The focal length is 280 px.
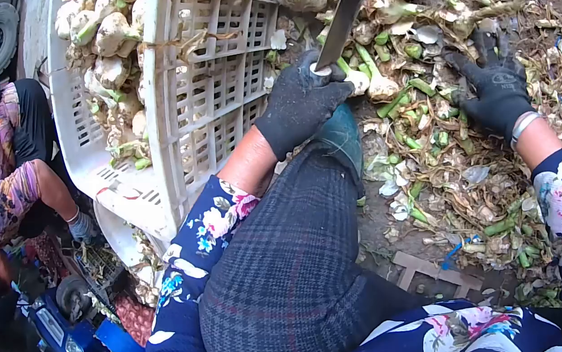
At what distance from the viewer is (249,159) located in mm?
285

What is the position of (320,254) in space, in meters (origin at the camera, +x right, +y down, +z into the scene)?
(0.031, 0.064, 0.218)

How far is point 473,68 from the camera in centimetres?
28.6

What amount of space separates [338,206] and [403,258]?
364 millimetres

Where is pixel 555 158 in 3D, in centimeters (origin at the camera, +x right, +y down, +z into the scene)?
(29.5, -1.9, 19.1)

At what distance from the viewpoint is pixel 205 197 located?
0.297 meters

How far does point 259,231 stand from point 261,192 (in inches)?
3.01

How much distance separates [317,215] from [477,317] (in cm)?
18.2

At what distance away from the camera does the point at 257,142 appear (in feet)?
0.941

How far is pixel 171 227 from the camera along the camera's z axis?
325mm

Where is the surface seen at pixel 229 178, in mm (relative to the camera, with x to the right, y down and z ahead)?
(-55, 3, 289)

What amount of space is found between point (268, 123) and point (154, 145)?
0.407 feet

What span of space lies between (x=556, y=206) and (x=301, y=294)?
0.282 m

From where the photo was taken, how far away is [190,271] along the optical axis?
263 mm

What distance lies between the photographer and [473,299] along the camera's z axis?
0.556 metres

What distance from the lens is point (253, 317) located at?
17.0 centimetres

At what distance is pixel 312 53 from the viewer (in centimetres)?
28.2

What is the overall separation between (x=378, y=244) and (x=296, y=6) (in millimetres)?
506
